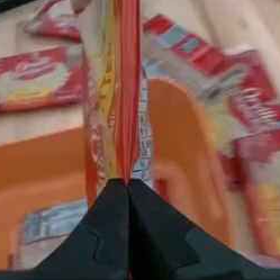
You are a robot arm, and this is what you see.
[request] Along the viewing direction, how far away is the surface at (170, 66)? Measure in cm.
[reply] 47.0 centimeters.
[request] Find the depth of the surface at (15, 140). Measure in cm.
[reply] I'd estimate 45.7 centimeters.
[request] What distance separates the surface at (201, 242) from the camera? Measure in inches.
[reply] 2.7 inches from the camera.
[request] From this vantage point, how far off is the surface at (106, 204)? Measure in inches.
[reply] Around 3.4 inches.
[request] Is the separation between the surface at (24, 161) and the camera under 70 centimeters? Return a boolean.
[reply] True
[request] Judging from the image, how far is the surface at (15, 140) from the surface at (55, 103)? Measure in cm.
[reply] Just about 7.2 centimeters.
